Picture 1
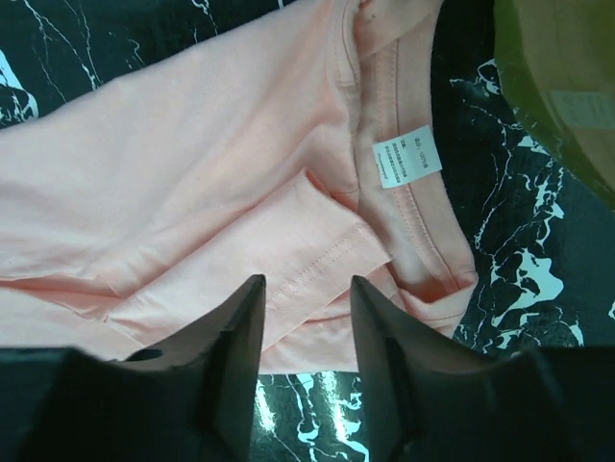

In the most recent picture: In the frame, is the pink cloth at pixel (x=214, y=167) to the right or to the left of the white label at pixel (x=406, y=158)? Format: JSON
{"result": "left"}
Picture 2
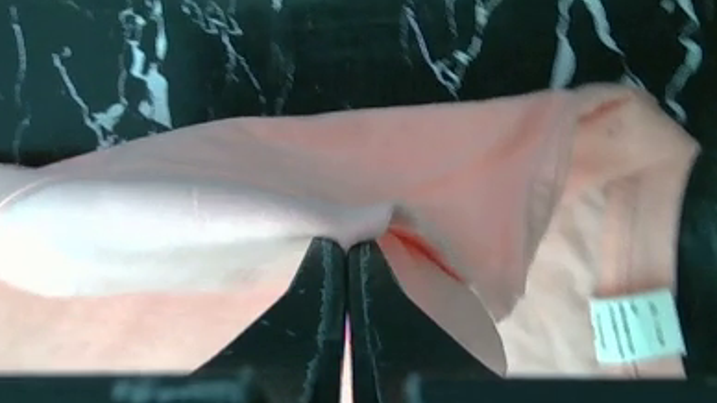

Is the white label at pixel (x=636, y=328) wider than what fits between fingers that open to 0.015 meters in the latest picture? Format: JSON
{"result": true}
